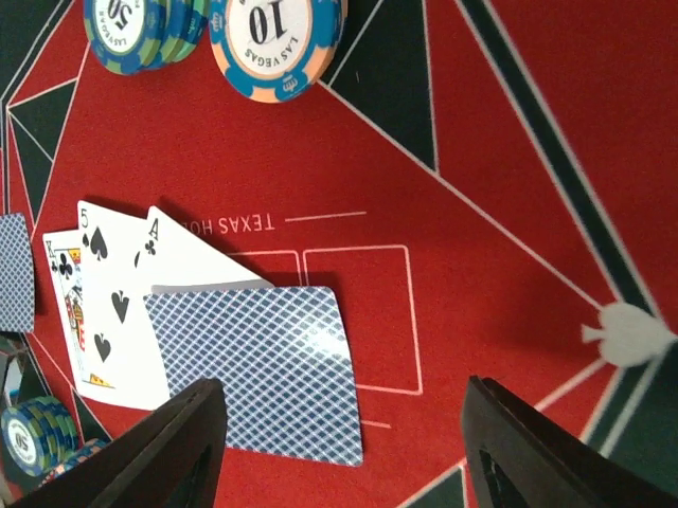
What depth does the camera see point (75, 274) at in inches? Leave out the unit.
7.6
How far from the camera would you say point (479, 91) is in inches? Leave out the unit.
3.9
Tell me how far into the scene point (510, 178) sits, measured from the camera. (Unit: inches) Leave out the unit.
3.9
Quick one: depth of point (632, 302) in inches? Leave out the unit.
3.7
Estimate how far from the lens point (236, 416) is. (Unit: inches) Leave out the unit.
6.1
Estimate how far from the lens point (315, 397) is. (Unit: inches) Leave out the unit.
5.5
